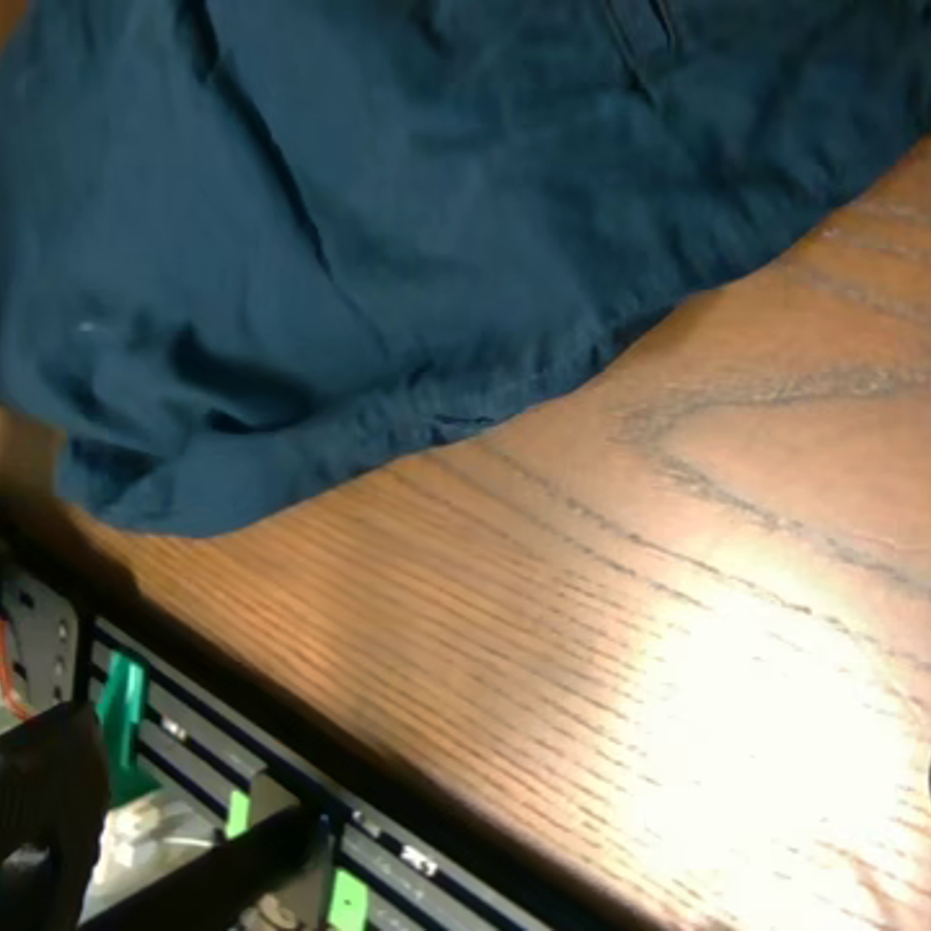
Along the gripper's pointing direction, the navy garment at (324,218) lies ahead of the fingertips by 22.2 cm.
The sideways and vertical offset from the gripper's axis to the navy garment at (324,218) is 6.6 cm left and 2.8 cm up.
